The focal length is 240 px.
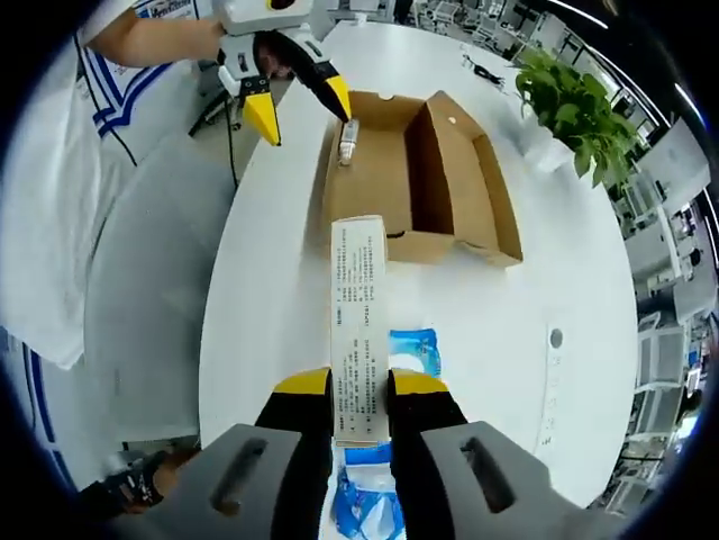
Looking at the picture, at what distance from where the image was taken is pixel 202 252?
1.008 ft

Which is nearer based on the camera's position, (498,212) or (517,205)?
(498,212)

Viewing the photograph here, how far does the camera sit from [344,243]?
12.1cm

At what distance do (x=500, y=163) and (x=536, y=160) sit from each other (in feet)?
0.422

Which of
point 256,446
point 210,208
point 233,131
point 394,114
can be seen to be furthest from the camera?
point 233,131

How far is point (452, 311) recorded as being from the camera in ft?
1.058

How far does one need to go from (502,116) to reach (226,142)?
1711 mm

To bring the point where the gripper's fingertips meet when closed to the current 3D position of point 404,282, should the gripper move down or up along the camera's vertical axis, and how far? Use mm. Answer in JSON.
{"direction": "up", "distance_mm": 31}

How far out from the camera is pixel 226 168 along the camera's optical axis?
34.1 cm

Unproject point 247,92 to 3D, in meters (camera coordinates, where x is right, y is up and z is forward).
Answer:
(-0.089, 0.135, 0.132)

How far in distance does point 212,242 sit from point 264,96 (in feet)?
0.880

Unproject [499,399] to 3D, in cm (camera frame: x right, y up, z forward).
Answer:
(21.6, -21.0, 28.0)

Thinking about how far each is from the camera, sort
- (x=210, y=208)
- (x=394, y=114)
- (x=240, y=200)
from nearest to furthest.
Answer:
(x=210, y=208), (x=240, y=200), (x=394, y=114)

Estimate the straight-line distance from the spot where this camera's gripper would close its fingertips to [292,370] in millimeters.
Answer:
199

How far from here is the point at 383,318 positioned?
4.27 inches

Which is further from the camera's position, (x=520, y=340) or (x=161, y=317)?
(x=520, y=340)

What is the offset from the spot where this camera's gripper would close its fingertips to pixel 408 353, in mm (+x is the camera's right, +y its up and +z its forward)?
(45, -49, 135)

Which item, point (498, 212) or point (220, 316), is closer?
point (220, 316)

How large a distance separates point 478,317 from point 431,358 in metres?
0.114

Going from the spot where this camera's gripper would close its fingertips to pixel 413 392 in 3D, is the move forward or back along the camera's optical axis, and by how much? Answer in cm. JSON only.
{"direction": "back", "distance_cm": 4.6}

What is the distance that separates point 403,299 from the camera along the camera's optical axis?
0.323 meters

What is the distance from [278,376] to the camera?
0.274m

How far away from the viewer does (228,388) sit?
0.260 m

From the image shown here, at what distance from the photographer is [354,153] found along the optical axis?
39.6 centimetres

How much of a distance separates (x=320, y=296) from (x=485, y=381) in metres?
0.278

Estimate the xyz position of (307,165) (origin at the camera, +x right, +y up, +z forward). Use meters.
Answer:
(-0.095, 0.176, 0.386)

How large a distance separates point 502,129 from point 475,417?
693mm
